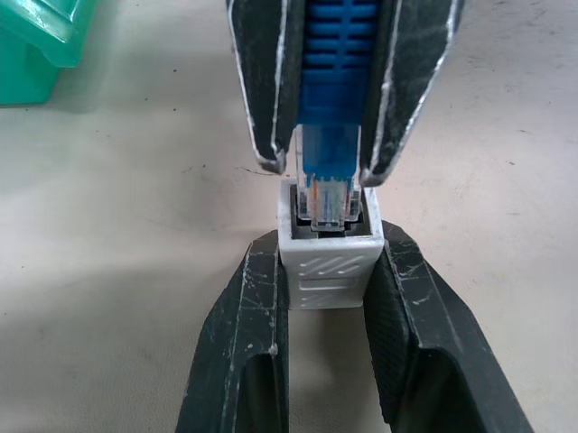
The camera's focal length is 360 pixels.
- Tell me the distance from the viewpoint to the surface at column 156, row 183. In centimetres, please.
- 11.9 centimetres
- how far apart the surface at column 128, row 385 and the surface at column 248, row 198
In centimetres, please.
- 6.2 centimetres
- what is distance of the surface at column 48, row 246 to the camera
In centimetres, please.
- 10.8 centimetres
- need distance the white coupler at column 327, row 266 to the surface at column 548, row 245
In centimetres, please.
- 7.4 centimetres
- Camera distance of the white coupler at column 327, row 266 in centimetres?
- 7.6 centimetres
